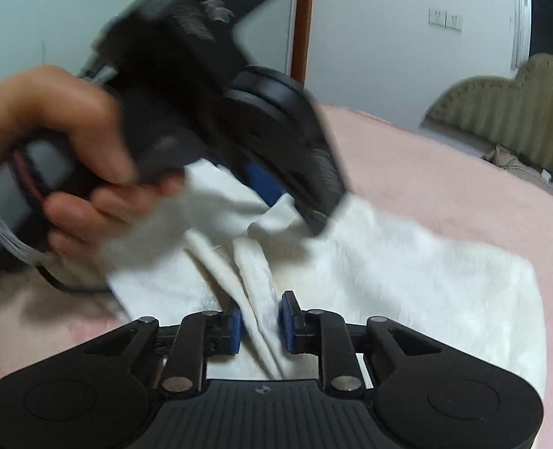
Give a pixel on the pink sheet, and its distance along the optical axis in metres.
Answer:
(459,189), 0.354 metres

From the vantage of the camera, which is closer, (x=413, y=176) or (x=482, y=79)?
(x=413, y=176)

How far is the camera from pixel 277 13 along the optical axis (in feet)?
3.837

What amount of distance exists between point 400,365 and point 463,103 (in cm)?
137.2

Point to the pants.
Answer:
(420, 282)

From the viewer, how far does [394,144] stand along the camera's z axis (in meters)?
0.502

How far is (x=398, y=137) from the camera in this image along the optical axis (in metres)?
0.543

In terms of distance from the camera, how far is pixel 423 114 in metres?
1.179

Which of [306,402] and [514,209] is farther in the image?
[514,209]

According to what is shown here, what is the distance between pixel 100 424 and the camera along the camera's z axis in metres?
0.037

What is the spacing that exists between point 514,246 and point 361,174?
0.728ft

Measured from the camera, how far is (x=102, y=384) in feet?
0.159

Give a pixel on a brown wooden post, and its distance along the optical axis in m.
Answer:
(302,24), 1.282 m

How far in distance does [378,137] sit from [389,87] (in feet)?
3.086

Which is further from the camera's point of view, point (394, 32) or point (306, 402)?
point (394, 32)

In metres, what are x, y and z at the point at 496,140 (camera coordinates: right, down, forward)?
(0.976, -0.381, 0.961)

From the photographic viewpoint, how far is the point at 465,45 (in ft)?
2.944

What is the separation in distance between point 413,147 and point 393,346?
20.69 inches

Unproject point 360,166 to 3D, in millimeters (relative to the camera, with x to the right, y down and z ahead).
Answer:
(120, -83, 393)

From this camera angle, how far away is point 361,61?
4.094 ft
